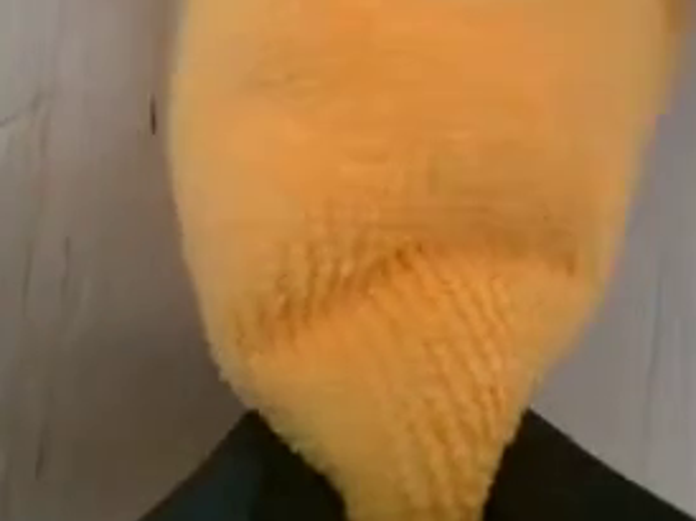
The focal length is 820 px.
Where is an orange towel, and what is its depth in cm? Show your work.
Pixel: (433, 21)
Edges: (178, 195), (616, 256)
Size in the image = √((616 − 178)² + (256 − 195)²) = 442 px
Actual size ≈ 4.6 cm
Distance = focal length × actual size ÷ size in the image = 820 × 4.6 ÷ 442 = 8.5 cm
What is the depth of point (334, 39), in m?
0.08
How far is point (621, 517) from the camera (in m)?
0.06
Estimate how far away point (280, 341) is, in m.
0.08
